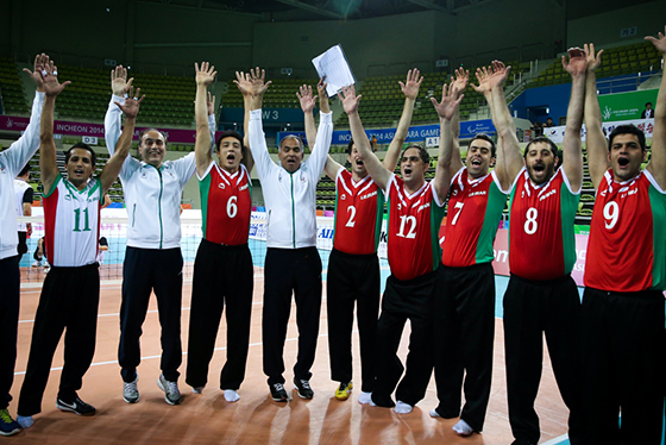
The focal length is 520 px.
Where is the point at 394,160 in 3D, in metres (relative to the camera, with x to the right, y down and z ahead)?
(0.62, -0.64, 5.33)

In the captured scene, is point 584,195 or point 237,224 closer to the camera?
point 237,224

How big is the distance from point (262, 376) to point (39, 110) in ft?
11.3

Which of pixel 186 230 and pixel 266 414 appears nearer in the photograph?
pixel 266 414

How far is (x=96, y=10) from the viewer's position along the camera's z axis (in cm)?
3130

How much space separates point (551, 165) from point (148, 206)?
3.58m

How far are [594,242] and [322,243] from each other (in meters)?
13.7

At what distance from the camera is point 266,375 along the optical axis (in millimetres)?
5311

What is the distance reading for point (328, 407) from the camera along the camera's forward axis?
16.0ft

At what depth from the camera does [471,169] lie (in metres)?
4.58

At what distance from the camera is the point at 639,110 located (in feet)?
58.9

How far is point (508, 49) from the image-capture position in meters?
29.6

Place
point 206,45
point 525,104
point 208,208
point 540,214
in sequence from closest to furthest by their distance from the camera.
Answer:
point 540,214 → point 208,208 → point 525,104 → point 206,45

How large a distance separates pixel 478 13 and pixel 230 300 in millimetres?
30334

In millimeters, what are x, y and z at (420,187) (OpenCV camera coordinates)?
(819, -329, 4921)

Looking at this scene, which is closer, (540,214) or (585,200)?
(540,214)

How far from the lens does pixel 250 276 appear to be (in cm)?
508

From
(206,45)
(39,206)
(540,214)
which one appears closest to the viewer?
(540,214)

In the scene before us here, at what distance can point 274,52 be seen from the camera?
112 feet

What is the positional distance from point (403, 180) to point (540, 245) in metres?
1.47

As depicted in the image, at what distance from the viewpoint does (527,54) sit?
2900 cm

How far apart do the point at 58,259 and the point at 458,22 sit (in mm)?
31412

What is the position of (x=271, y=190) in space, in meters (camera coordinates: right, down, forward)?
(-0.61, -0.31, 5.18)
